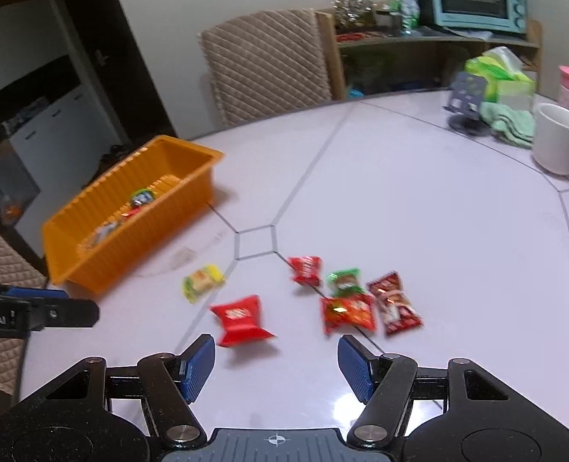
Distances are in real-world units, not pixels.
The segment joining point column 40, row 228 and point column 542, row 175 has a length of 2.565 meters.
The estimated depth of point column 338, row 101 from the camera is 0.633 meters.
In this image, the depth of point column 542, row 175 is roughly 0.347 meters.
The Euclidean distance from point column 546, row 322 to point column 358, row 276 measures 0.196 meters.
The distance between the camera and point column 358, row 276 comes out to 0.300 meters.
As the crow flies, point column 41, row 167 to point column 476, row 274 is 2.604 meters.
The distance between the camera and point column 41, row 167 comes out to 1.850 meters.
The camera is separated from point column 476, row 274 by 0.269 meters.
